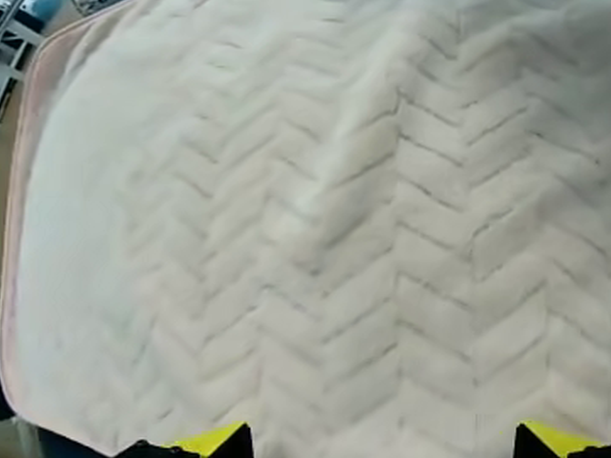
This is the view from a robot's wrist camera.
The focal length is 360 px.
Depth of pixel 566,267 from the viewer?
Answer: 3.8in
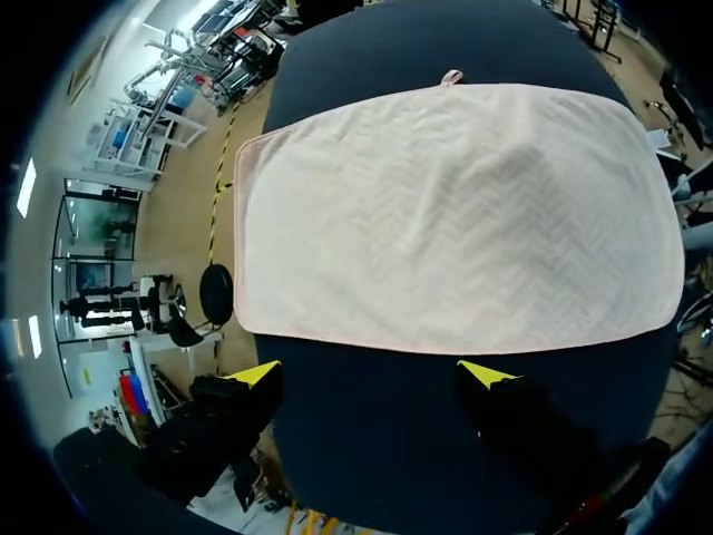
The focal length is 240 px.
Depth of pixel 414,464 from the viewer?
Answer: 9.6in
